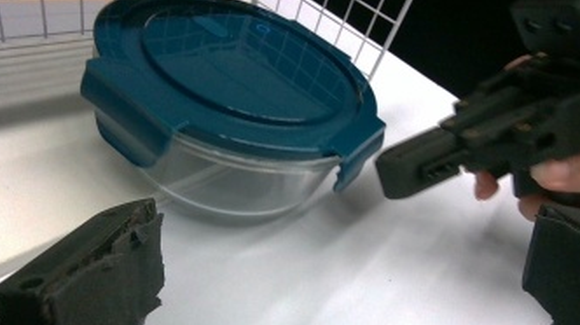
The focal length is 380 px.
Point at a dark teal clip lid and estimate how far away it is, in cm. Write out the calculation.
Pixel: (210, 70)
Endpoints: (87, 69), (376, 105)
Size in the image = sqrt((376 - 87)^2 + (105 - 69)^2) = 291 px
Real size: about 14.2 cm
Depth = focal length * real size / size in the image = 380 * 14.2 / 291 = 18.5 cm
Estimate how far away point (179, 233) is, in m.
0.212
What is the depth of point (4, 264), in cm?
15.7
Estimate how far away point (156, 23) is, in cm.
19.8
